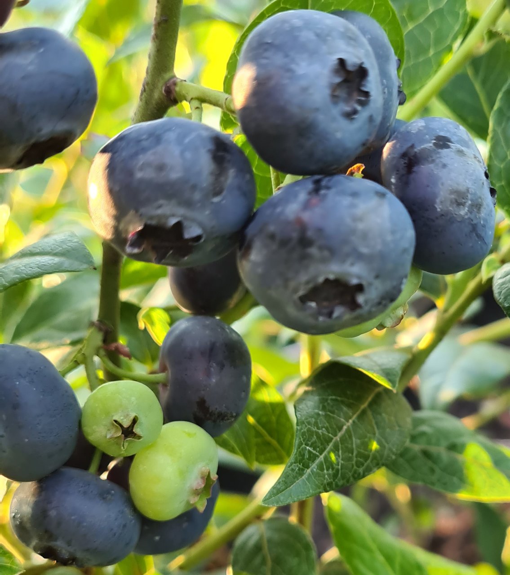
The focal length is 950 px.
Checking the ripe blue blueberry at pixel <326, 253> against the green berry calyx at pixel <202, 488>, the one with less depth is the ripe blue blueberry.
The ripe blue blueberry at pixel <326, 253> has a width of 0.6 in.
